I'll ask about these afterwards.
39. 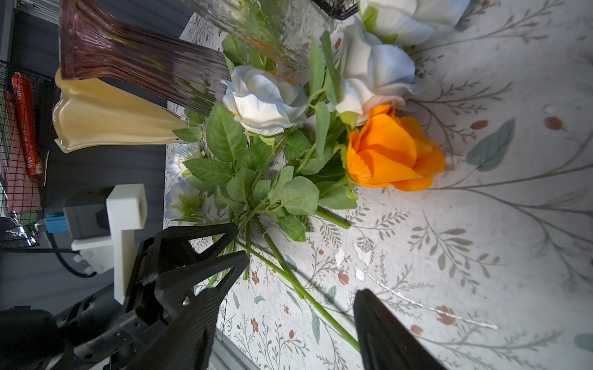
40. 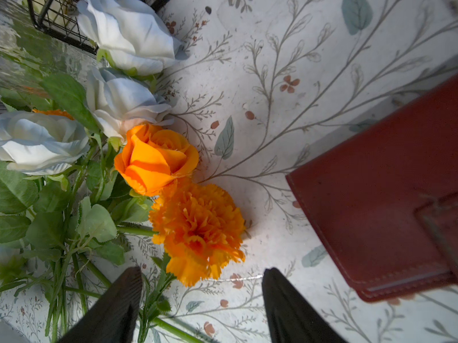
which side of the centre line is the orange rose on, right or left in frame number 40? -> left
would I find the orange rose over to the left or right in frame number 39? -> right
